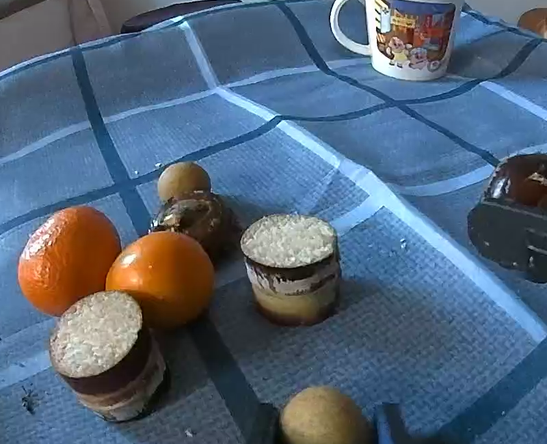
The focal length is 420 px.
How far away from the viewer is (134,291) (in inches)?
5.21

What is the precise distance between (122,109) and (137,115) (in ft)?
0.065

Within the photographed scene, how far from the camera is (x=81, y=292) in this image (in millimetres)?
143

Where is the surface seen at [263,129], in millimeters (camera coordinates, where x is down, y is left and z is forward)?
(-59, 7, 263)

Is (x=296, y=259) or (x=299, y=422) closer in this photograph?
(x=299, y=422)

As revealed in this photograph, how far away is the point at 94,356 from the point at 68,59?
0.319 meters

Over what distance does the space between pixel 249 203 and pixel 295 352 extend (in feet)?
0.295

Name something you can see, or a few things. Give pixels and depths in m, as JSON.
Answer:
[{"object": "cartoon-printed mug", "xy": [411, 22], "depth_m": 0.316}, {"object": "blue checked tablecloth", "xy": [387, 124], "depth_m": 0.276}, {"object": "small round tan fruit", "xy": [325, 443], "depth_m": 0.093}]

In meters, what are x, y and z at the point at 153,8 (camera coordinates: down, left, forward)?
(-1.308, 0.734, 2.226)

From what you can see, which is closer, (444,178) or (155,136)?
(444,178)

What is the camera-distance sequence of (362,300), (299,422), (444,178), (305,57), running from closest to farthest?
(299,422), (362,300), (444,178), (305,57)

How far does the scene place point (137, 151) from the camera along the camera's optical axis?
10.51 inches

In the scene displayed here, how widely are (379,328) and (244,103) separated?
0.213 metres

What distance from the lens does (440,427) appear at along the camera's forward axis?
11.0cm

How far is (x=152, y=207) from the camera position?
215mm

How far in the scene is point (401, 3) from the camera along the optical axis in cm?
30.6

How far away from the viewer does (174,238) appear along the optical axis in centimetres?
14.5

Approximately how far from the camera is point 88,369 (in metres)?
0.106
